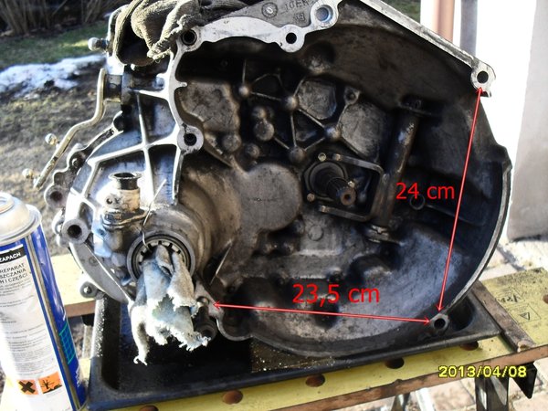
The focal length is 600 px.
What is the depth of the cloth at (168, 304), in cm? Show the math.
Edge pixels: (160, 244), (189, 351)
True size ≈ 9.9 cm
Size in the image = √((189 − 160)² + (351 − 244)²) = 111 px
Depth = focal length × true size ÷ size in the image = 600 × 9.9 ÷ 111 = 53.5 cm
